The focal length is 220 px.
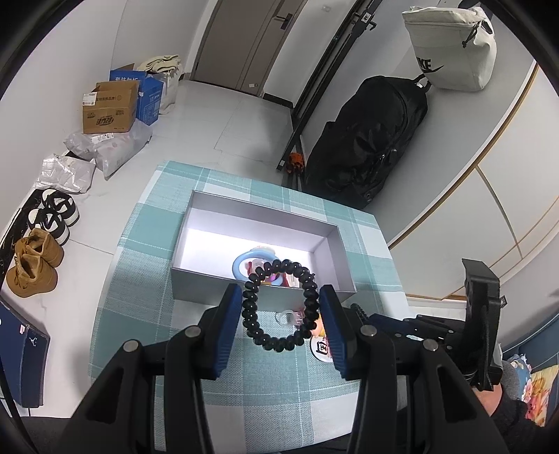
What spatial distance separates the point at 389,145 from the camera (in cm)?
42.3

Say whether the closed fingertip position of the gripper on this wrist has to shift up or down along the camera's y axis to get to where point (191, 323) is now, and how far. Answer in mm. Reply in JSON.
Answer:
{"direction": "down", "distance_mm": 49}

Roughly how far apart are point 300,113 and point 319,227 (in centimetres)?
200.6

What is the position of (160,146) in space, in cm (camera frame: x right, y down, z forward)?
(-63.5, -49.0, 95.0)

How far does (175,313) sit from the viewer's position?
18.5 centimetres

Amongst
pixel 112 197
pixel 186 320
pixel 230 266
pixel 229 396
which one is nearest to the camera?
pixel 229 396

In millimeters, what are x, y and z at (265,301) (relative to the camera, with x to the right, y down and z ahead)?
(-13, 62, 204)

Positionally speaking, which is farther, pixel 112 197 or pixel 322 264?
pixel 112 197

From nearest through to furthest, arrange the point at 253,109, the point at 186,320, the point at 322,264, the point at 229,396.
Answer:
the point at 229,396 → the point at 186,320 → the point at 322,264 → the point at 253,109

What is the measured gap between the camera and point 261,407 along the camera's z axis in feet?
0.518

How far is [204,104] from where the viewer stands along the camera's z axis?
1.452 meters

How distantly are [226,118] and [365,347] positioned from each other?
168.9 centimetres

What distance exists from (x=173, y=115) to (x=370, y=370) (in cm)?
162.6

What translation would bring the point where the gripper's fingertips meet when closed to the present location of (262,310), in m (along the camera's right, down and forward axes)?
(-0.017, 0.044, 0.094)

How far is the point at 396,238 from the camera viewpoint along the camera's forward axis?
0.489 metres

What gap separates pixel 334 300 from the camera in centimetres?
9.9

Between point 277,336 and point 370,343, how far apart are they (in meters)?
0.165

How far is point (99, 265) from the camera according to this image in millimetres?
517

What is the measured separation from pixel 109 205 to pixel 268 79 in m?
2.100

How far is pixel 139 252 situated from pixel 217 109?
1680mm

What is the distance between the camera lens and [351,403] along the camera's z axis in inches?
7.29

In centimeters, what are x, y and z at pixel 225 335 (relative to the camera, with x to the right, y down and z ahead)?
(-2.2, 4.0, 8.0)

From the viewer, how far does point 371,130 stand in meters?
0.426

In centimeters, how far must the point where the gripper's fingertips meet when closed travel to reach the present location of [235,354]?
10.5

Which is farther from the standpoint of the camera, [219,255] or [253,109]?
[253,109]

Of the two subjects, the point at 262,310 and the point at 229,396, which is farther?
the point at 262,310

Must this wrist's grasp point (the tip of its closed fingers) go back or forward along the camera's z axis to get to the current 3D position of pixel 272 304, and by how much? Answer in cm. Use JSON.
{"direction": "forward", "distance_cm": 8.0}
